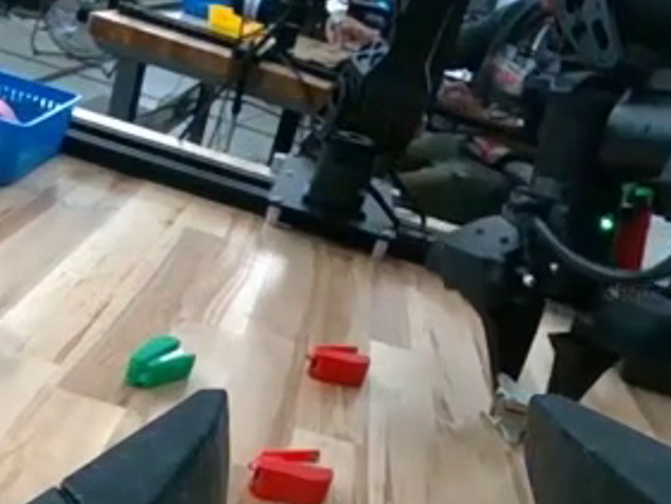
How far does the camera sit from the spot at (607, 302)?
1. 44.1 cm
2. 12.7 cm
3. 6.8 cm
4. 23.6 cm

1

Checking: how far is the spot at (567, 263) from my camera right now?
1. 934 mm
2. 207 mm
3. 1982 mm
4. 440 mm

4

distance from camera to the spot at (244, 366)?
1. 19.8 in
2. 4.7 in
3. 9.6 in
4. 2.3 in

1

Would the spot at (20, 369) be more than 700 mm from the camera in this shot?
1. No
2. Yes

1

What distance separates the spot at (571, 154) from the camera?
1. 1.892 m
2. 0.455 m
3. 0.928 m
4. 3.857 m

2

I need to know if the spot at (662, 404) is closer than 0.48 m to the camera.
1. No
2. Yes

1

